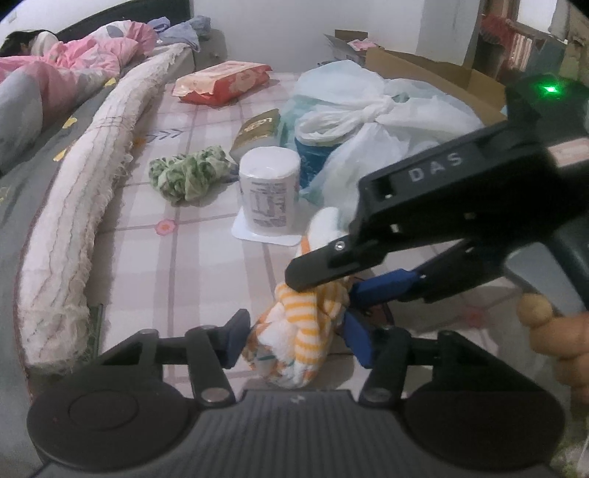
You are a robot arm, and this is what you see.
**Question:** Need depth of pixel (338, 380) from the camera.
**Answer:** About 156 mm.

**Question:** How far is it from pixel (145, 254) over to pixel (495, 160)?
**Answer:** About 242 mm.

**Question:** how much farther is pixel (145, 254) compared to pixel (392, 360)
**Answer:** About 132 mm.

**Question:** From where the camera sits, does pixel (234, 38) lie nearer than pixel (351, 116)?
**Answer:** No.

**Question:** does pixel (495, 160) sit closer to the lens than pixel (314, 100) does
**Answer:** Yes.

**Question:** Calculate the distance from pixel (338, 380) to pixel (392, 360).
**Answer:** About 92 mm.

